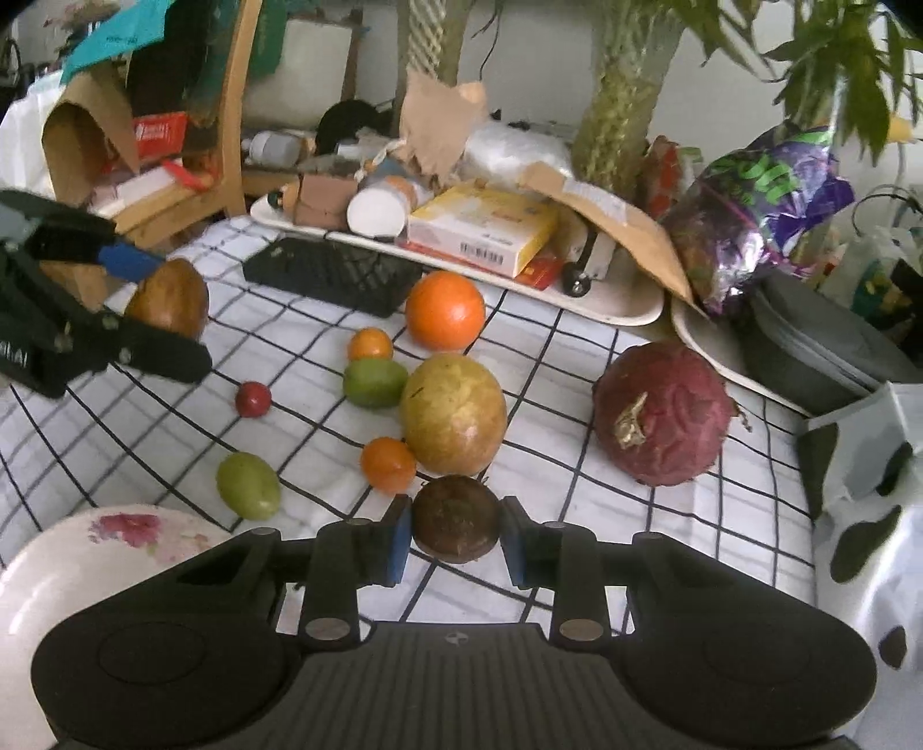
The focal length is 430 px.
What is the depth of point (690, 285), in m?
0.321
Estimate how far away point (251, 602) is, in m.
0.061
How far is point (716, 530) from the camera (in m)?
0.206
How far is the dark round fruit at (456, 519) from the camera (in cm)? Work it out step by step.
Real size ~ 2.9 cm
Edges: (456, 475), (456, 563)
Size in the image = 563 - 475 = 88 px
Distance from the camera = focal length * real size / size in the image = 430 * 2.9 / 88 = 14.2 cm
